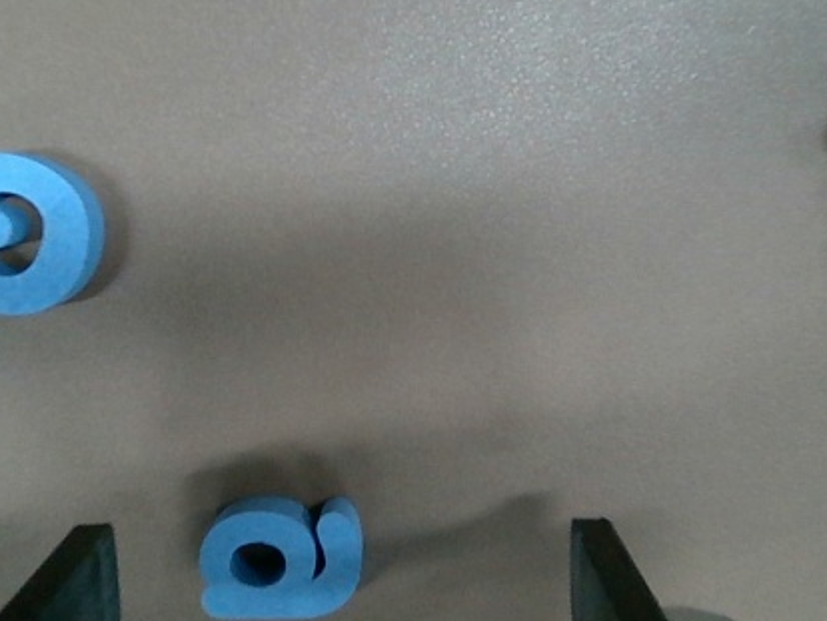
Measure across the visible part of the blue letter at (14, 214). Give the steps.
True size ≈ 3.1 cm
Edges: (14, 154), (14, 314)
Size in pixels = 314 − 154 = 160 px
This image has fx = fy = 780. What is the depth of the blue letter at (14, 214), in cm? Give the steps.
Depth = focal length × true size / size in pixels = 780 × 3.1 / 160 = 15.1 cm
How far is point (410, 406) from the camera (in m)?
0.162
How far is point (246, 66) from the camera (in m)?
0.153
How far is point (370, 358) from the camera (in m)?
0.160
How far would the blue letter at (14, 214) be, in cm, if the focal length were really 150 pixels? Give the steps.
Depth = focal length × true size / size in pixels = 150 × 3.1 / 160 = 2.9 cm
